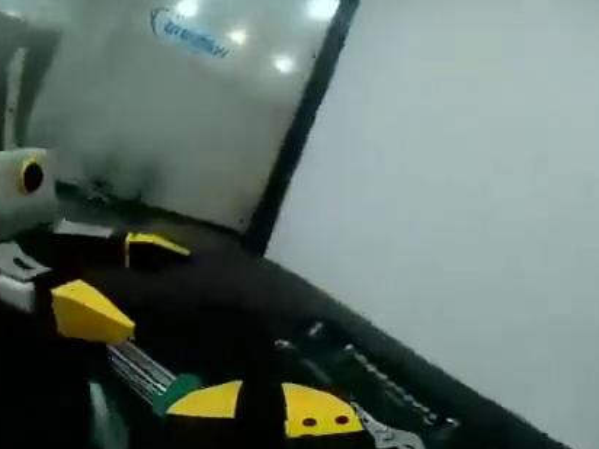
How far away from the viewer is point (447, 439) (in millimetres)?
224

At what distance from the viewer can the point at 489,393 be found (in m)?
0.436

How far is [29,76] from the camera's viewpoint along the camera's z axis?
0.448m

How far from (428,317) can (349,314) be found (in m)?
0.173

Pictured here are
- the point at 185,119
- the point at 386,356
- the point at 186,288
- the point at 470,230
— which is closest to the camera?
the point at 186,288

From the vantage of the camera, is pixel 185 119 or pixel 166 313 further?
pixel 185 119

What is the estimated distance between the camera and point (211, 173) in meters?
0.845

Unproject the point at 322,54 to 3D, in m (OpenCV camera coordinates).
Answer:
(0.090, -0.588, 0.947)

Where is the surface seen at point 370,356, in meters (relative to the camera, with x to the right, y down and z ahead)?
(0.098, 0.176, 0.380)

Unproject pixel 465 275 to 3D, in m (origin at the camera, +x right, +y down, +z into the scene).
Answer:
(0.335, 0.095, 0.545)

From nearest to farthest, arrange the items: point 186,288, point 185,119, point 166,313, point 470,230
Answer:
point 166,313 → point 186,288 → point 470,230 → point 185,119

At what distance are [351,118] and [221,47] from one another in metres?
0.422

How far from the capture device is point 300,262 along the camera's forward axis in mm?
877

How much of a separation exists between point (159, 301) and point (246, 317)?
4.34 inches

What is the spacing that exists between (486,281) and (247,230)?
72.0 centimetres

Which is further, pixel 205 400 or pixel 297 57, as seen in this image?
pixel 297 57

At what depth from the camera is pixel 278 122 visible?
0.937 m

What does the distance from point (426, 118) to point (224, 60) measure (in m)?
0.558

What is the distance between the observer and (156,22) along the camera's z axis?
0.604 meters

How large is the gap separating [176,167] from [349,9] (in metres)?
0.859

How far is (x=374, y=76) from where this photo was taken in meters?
0.823

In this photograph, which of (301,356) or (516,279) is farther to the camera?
(516,279)

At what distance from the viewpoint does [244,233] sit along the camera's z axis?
98.3 centimetres
